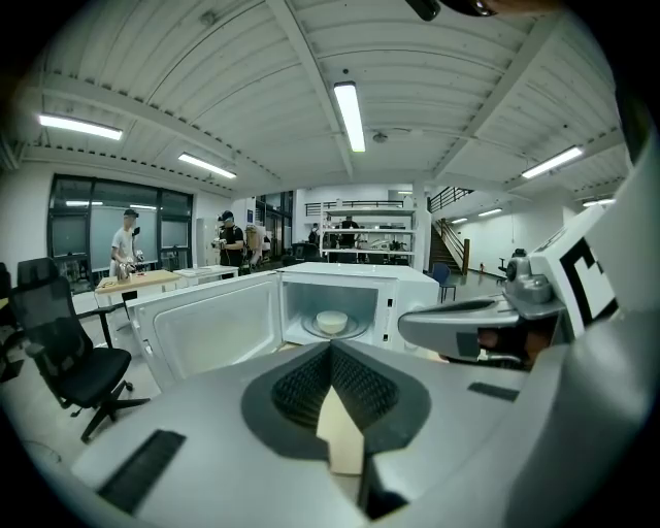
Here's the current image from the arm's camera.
Report the depth value at the pale bowl. Roughly is fine. Tell me briefly. Write "not visible" for anything that's not in the picture.
Answer:
I'd say 0.5 metres.
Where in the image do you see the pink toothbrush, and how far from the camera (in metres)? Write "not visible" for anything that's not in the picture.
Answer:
not visible
